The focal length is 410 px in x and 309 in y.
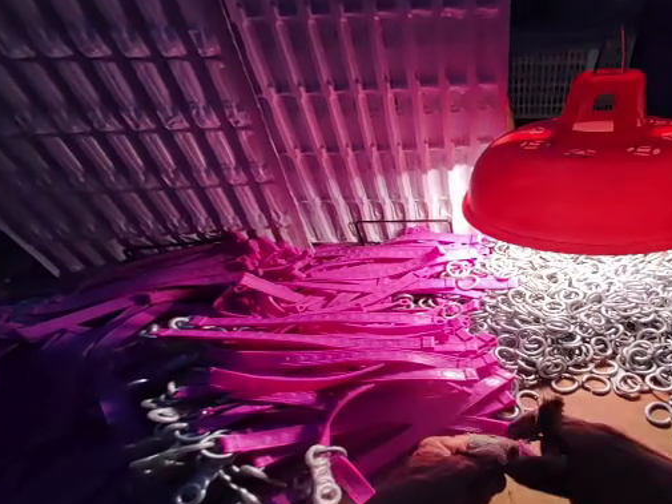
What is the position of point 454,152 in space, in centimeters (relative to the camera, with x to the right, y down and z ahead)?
(15.6, -17.4, 54.7)

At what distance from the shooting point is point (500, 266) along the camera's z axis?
20.97 inches

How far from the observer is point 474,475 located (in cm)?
22.6

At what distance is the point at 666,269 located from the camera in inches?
16.87

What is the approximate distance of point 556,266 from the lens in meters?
0.511

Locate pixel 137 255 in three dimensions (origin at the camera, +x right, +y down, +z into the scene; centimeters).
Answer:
(-27.9, 1.5, 74.0)

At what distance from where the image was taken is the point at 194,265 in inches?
26.65

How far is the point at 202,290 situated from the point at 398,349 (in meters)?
0.367

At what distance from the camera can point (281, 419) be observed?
37.9 cm

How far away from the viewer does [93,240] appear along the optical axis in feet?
2.356

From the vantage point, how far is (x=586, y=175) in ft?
1.019

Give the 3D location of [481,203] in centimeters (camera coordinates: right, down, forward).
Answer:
(14.1, -6.5, 39.7)

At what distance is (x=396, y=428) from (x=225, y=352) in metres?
0.202

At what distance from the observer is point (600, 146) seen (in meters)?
0.324

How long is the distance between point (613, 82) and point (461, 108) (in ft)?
0.711

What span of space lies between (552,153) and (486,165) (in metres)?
0.076

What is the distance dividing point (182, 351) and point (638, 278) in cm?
53.7

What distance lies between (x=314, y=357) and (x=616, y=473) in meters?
0.294
